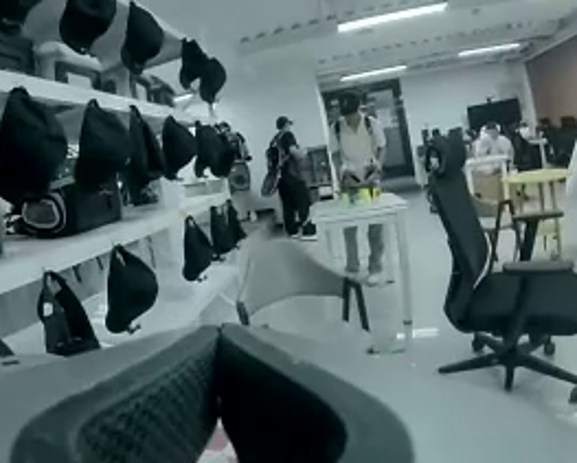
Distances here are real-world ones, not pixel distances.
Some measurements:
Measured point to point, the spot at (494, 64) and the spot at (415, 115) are 4.9 ft apart.
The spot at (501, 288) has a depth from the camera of 4.7 ft.
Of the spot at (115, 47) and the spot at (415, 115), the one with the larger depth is the spot at (415, 115).
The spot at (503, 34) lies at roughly 13.0 ft from the camera.
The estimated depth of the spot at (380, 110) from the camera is 15.7 ft.
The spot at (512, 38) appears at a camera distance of 13.0 ft.
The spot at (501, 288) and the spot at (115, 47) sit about 6.4 ft from each other.
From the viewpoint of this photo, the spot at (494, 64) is 14.3 ft away.
